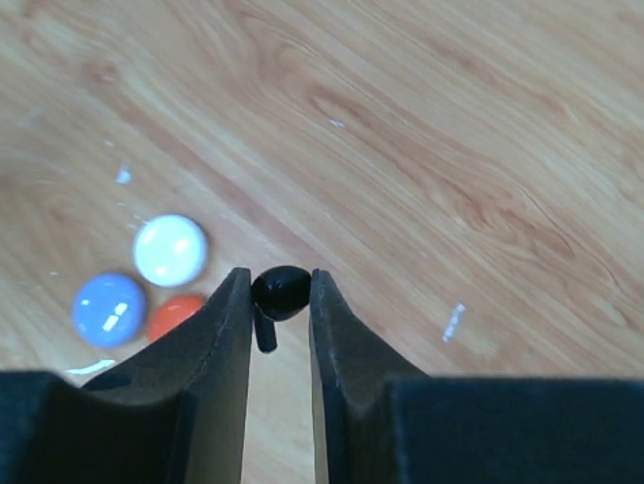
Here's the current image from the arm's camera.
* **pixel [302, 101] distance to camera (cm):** 38
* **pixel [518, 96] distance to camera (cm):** 36
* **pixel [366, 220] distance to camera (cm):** 36
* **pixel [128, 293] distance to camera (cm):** 35
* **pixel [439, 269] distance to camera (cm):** 35
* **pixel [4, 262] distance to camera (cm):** 38
